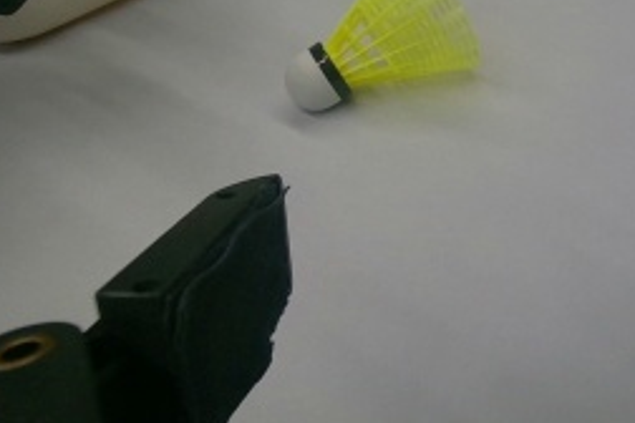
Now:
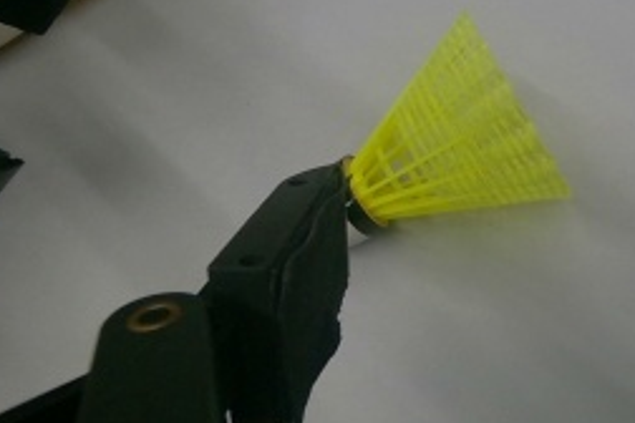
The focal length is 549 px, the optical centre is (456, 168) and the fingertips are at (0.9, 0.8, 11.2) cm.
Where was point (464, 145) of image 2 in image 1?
[416, 24]
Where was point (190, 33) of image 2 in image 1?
[190, 24]
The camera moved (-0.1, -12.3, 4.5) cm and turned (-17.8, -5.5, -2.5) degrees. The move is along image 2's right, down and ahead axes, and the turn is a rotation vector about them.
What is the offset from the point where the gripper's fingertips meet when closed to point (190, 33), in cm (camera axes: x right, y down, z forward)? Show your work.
Same point in image 1: (190, 24)
Lens distortion: small
Without the rotation = (190, 24) rotated by (17.8, 5.5, 2.5) degrees = (231, -182)
Parallax in y = -182 - 33 = -215 px
Pixels from centre = -182 - 168 = -350 px
Depth = (focal length * move down - pixels from centre * move ahead) / parallax = (549 * (-12.3) - (-350) * 4.5) / (-215) = (-6752.7 - (-1575)) / (-215) = -5177.7 / (-215) = 24.1 cm
Right of the camera = (x - centre x) * depth / focal length = (190 - 456) * 24.1 / 549 = -11.7 cm
Down from the camera = (y - centre y) * depth / focal length = (33 - 168) * 24.1 / 549 = -5.9 cm
From the fingertips = (right, down, depth) - fingertips = (-11.7, -5.9, 24.1) - (0.9, 0.8, 11.2) = (-12.6, -6.7, 12.9) cm
Between the fingers? no
